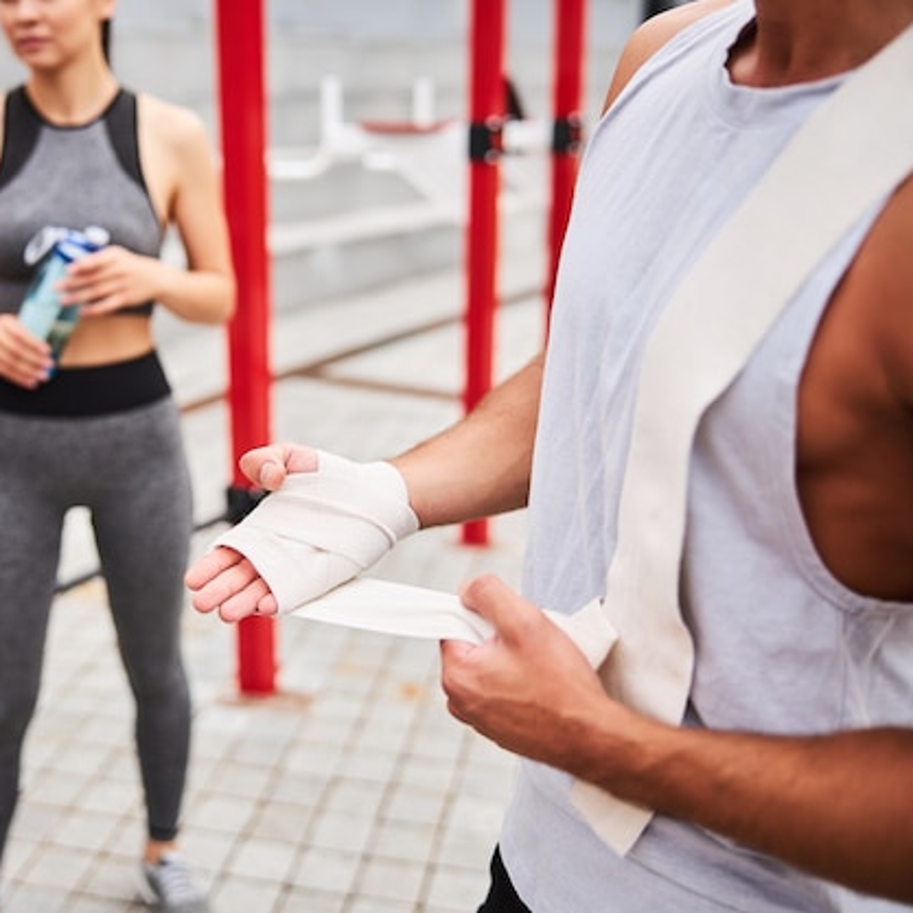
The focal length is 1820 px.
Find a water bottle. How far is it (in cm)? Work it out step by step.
Pixel: (49, 274)
Edge pixels: (51, 353), (68, 228)
Size in the image = √((68 − 51)² + (353 − 228)²) = 126 px
True size ≈ 17.6 cm
Depth = focal length × true size ÷ size in the image = 1820 × 17.6 ÷ 126 = 254.2 cm
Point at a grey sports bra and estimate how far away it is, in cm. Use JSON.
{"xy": [64, 191], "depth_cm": 260.3}
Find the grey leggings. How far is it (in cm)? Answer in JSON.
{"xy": [22, 596], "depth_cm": 261.1}
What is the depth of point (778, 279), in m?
1.504
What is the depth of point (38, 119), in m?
2.648
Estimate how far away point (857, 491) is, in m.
1.523
